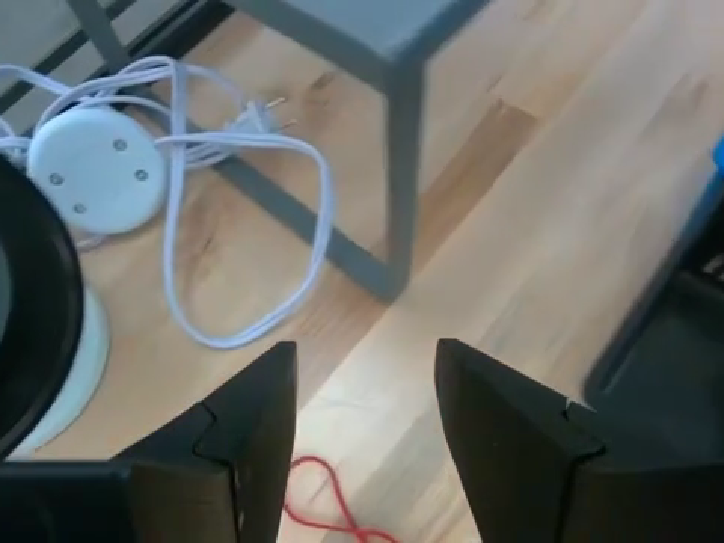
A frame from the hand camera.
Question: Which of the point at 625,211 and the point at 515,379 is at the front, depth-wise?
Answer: The point at 515,379.

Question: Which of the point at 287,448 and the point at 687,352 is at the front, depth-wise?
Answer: The point at 287,448.

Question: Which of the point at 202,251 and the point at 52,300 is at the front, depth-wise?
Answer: The point at 52,300.

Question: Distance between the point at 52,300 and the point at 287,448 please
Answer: Best guess: 11.5cm.

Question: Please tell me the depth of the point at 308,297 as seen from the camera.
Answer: The camera is 25.0cm from the point at 308,297.

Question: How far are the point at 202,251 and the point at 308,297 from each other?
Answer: 6.8cm

